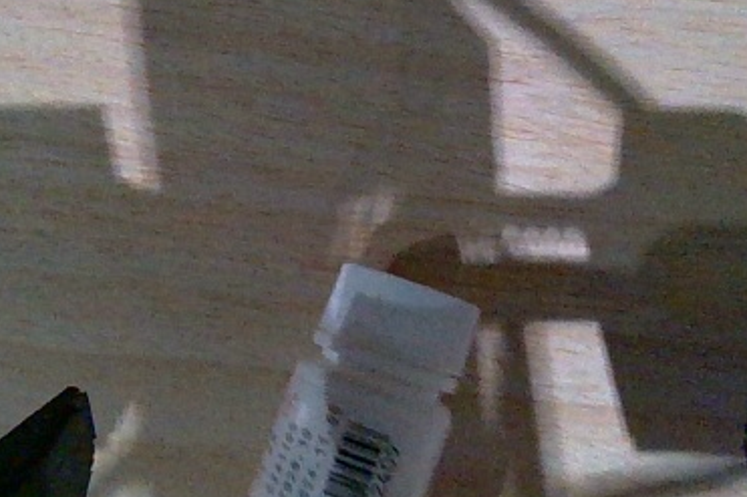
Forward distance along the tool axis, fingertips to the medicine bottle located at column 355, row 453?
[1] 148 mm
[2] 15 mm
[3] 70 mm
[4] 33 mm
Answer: 2
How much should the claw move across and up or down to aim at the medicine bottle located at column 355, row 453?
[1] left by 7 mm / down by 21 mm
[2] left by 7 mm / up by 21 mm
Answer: 1
